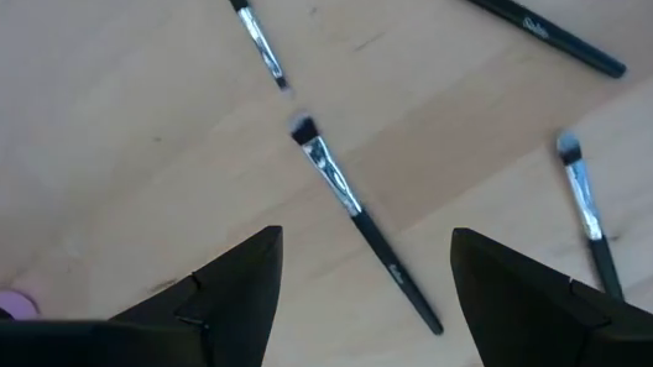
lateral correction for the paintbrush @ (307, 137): 2.0 cm left
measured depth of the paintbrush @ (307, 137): 18.5 cm
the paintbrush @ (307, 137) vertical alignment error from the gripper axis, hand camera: 0.8 cm up
